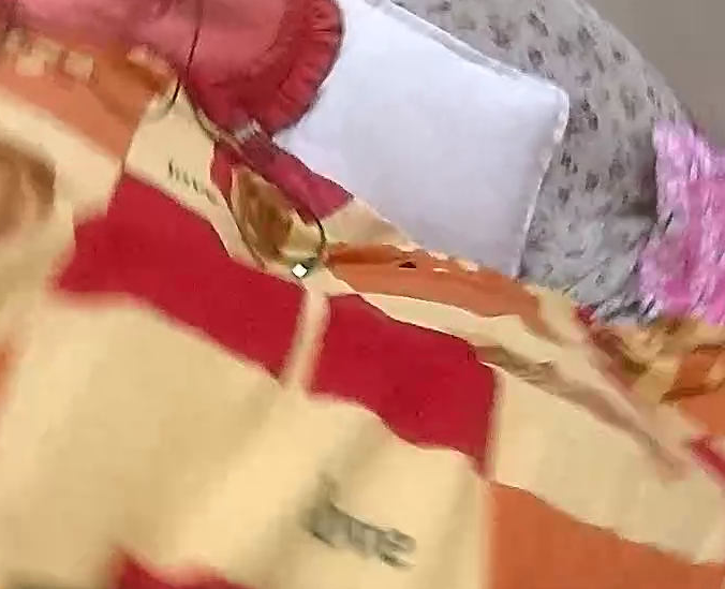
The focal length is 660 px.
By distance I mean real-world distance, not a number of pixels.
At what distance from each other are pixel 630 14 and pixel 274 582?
1341mm

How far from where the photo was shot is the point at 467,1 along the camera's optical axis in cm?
92.8

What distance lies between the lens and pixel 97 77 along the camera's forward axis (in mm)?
632

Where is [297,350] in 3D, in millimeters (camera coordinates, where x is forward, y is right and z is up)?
(305, -30, -26)

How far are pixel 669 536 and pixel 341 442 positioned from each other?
249 millimetres

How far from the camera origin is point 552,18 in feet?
3.184

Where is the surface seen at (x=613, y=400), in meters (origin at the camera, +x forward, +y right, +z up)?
(0.540, 0.219, -0.085)

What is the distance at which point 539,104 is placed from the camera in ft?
3.004

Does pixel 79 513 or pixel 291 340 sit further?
pixel 291 340

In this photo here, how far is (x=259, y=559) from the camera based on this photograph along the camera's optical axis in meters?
0.220

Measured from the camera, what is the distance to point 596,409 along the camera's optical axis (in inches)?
17.26

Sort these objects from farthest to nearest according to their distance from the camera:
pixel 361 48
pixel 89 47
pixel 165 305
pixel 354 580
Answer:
1. pixel 361 48
2. pixel 89 47
3. pixel 165 305
4. pixel 354 580

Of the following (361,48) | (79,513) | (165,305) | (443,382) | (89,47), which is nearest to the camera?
(79,513)

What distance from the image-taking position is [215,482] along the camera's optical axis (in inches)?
9.28

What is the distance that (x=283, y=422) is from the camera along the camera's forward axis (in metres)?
0.273

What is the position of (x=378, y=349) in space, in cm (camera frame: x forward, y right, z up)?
(32.9, 0.8, -2.7)

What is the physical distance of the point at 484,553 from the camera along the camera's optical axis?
290 millimetres

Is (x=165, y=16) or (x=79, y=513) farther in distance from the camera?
(x=165, y=16)

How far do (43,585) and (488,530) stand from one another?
0.207m

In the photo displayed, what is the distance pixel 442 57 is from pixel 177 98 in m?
0.370

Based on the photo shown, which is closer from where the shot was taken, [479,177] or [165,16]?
[165,16]

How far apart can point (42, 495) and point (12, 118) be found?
360mm

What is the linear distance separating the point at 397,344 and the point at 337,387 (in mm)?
49
